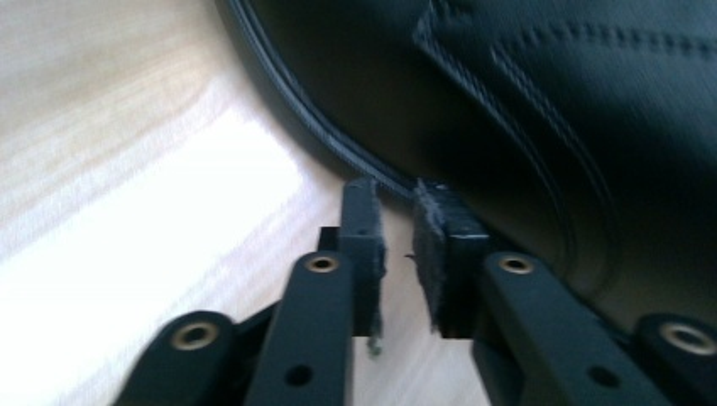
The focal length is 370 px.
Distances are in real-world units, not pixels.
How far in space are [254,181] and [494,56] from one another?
8.2 centimetres

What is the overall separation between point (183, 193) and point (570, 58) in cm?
11.1

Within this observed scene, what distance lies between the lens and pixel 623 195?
8.1cm

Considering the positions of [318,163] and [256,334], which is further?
[318,163]

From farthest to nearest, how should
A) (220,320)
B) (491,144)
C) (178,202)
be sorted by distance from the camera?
1. (178,202)
2. (491,144)
3. (220,320)

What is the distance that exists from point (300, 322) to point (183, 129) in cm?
9.2

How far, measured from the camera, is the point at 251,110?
131 millimetres

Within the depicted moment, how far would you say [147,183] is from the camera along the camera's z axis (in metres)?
0.114

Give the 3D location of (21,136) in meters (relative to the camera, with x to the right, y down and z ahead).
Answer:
(-0.100, -0.020, 0.107)

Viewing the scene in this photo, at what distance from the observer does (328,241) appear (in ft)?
0.283

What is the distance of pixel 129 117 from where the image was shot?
0.388 ft

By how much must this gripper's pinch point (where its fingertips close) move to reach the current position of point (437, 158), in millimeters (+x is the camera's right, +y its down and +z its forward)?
(10, -13, -18)

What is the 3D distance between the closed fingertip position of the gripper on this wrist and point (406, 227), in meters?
0.023

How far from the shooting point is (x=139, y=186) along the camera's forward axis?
11.3 cm

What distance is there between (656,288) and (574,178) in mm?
29

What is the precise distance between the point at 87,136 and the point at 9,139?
0.062ft

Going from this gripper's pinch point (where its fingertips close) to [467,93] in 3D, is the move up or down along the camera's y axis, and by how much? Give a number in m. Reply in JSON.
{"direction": "up", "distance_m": 0.029}

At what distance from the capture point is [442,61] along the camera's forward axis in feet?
0.293

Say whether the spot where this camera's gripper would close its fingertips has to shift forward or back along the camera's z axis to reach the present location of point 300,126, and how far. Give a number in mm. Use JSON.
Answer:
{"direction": "forward", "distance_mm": 23}

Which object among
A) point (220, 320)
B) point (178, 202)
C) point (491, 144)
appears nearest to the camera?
point (220, 320)

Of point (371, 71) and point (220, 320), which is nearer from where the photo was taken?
point (220, 320)

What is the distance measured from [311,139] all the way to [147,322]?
0.255 feet

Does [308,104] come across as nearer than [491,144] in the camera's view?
No

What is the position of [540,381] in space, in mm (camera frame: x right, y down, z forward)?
(25, 25, 51)

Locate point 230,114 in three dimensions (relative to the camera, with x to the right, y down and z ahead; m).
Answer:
(-0.045, -0.031, 0.129)

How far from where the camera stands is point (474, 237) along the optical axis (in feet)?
0.244

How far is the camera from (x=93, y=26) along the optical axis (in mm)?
124
